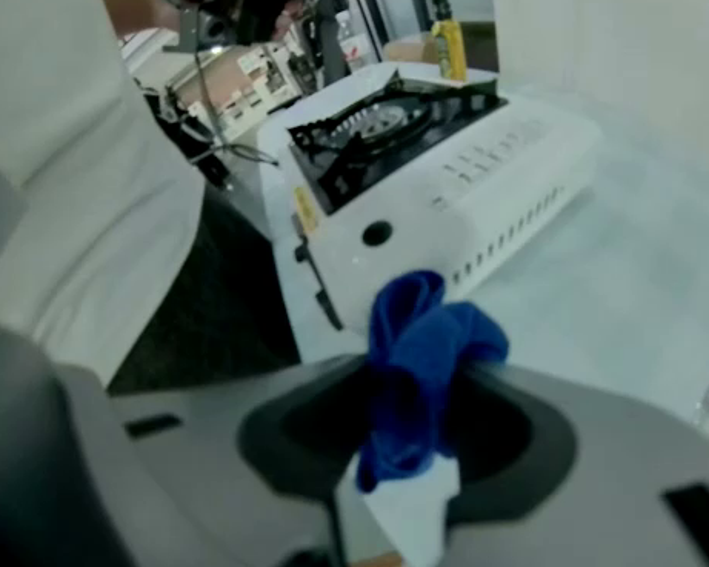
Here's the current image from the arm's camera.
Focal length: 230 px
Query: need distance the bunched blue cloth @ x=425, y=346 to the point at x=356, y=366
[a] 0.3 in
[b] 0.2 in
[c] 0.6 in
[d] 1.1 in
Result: d
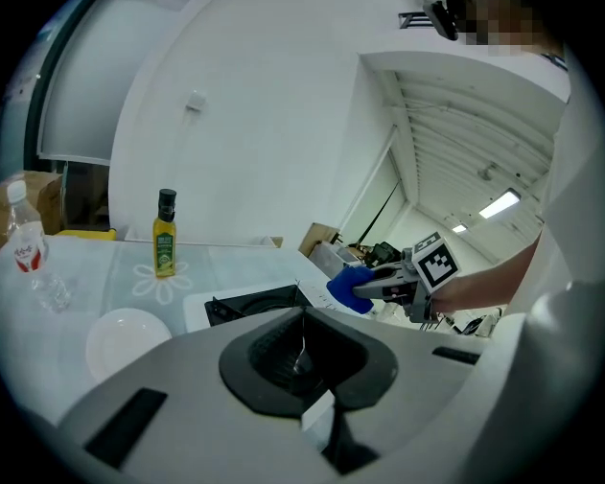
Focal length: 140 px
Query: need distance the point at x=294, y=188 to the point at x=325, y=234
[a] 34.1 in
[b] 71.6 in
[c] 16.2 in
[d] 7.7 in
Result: a
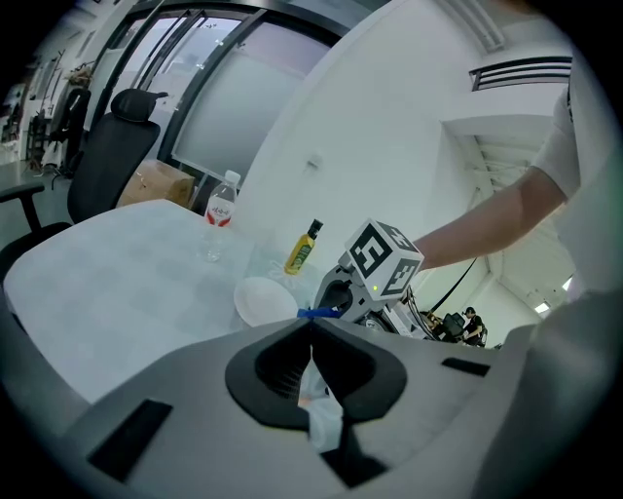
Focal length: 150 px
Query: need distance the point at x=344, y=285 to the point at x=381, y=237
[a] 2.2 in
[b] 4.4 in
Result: b
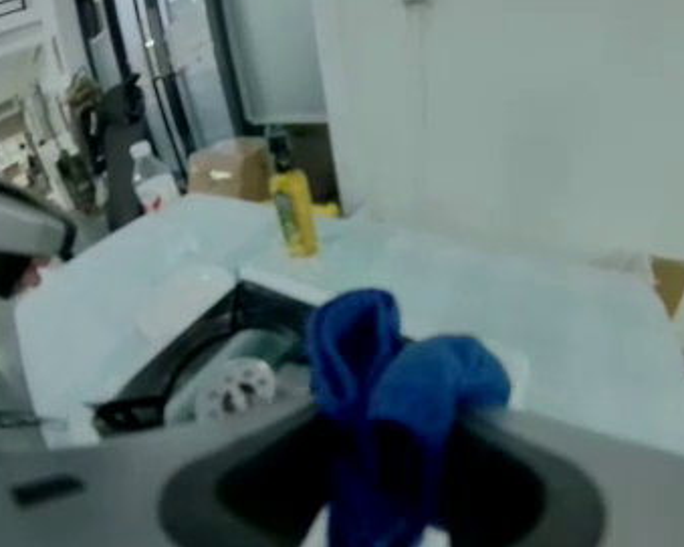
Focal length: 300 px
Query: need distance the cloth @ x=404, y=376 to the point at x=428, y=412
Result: 0.5 in
